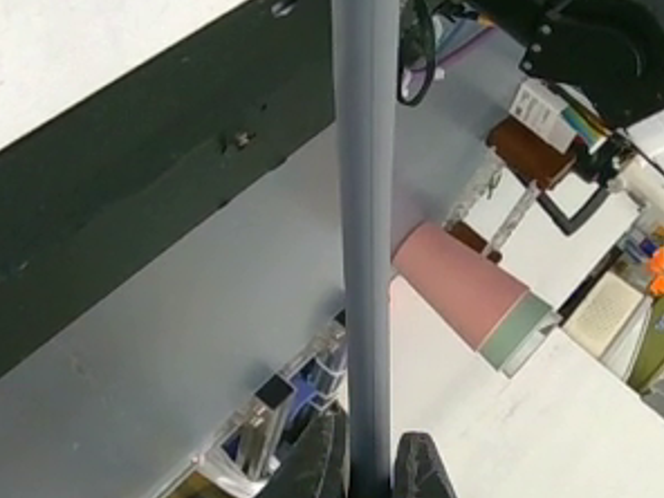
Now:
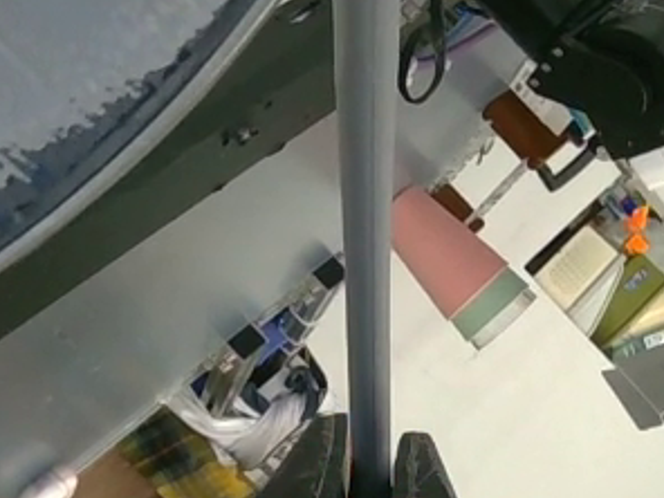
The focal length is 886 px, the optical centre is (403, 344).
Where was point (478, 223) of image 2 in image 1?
[496, 255]
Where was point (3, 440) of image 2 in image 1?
[32, 494]
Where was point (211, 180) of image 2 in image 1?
[216, 194]
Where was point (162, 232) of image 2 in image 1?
[172, 253]
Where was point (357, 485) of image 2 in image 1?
on the gripper
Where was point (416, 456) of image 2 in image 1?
on the gripper
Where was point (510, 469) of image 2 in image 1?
out of view
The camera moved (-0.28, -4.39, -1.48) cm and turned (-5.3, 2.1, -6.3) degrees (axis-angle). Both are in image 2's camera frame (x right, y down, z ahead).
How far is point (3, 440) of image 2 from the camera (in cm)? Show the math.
Match in image 1: (32, 494)
Lens distortion: small
With the camera's turn undone = (32, 494) rotated by (5.3, -2.1, 6.3) degrees = (-13, 369)
Shift in y = 369 − 440 = -71 px
Pixels from centre = 369 − 344 = 25 px
Depth = (focal length × move down − pixels from centre × move ahead) / shift = (886 × (-4.39) − 25 × (-1.48)) / (-71) = (-3889.54 − (-37)) / (-71) = -3852.54 / (-71) = 54.3 cm
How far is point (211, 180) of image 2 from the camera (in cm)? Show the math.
Match in image 1: (216, 194)
Lens distortion: small
With the camera's turn undone = (216, 194) rotated by (5.3, -2.1, 6.3) degrees = (200, 84)
Shift in y = 84 − 180 = -96 px
Pixels from centre = 84 − 344 = -260 px
Depth = (focal length × move down − pixels from centre × move ahead) / shift = (886 × (-4.39) − (-260) × (-1.48)) / (-96) = (-3889.54 − 384.8) / (-96) = -4274.34 / (-96) = 44.5 cm
